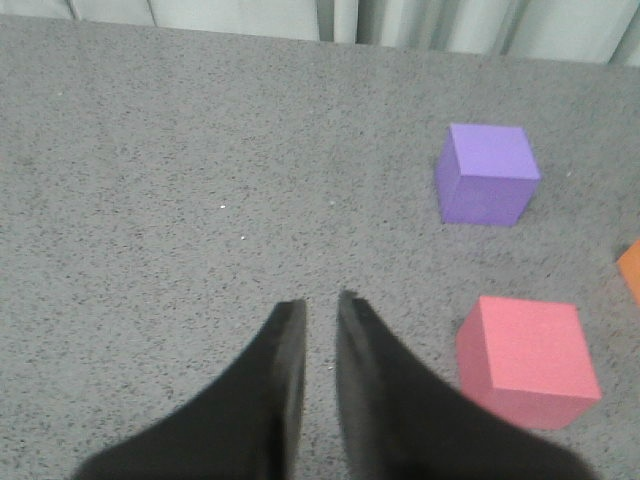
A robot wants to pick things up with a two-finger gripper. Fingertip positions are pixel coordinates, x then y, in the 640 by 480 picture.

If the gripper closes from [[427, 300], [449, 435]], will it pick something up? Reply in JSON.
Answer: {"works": false, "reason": "misses"}

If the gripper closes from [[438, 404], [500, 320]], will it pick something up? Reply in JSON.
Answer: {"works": false, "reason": "finger_hits_object"}

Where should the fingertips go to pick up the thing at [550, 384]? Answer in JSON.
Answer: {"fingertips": [[454, 325], [588, 413]]}

